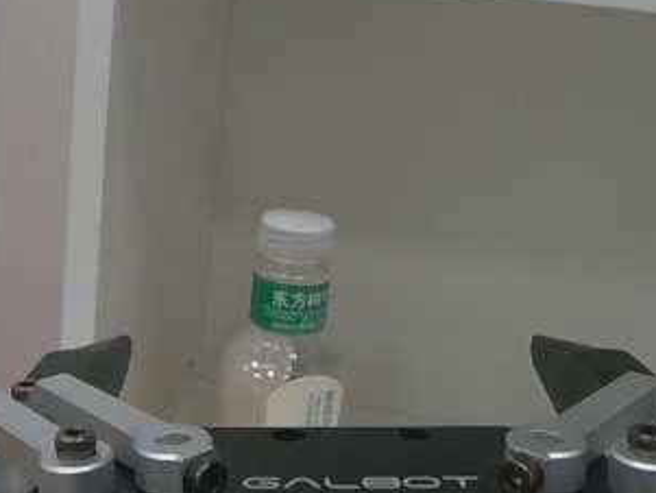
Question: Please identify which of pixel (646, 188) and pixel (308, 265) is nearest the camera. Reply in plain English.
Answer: That would be pixel (308, 265).

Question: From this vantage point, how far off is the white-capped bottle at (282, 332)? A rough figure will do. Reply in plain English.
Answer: The depth is 446 mm.

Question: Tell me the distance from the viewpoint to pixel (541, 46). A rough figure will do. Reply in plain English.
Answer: About 600 mm from the camera.

